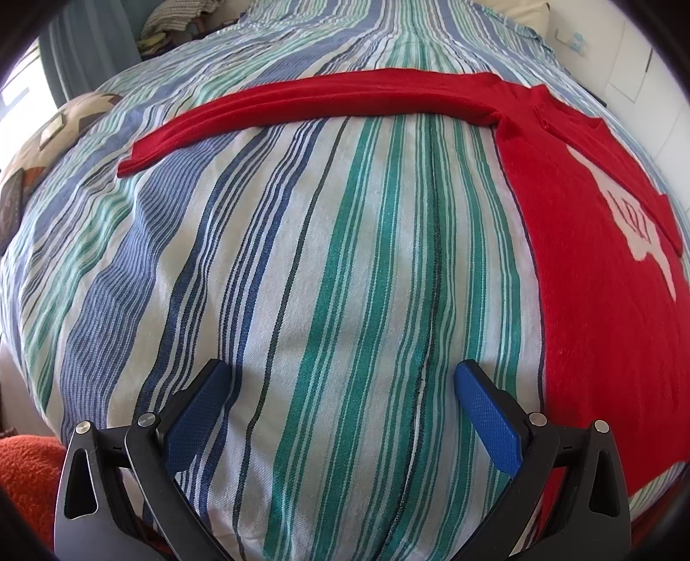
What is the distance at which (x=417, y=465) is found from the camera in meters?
0.07

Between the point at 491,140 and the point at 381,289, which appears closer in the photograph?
the point at 381,289

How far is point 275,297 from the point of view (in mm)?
102

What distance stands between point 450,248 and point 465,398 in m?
0.07

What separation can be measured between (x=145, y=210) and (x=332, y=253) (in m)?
0.12

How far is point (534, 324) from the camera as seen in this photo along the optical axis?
9.7cm

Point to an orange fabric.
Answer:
(30, 478)

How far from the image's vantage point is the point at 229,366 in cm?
9.1

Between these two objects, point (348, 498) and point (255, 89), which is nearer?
point (348, 498)

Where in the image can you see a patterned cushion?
(51, 145)

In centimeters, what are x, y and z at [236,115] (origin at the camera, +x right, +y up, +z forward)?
(-7.7, 12.7, 15.5)

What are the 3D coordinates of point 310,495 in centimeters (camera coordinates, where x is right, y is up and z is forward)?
(-1.1, -7.1, 7.1)

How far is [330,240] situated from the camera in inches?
4.49

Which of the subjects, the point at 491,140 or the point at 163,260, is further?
the point at 491,140

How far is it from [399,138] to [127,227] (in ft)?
0.61

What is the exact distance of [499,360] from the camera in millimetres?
92

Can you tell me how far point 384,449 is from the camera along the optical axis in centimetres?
7.7

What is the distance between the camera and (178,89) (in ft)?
0.77

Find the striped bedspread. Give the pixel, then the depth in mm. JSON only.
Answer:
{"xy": [327, 267], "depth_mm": 108}
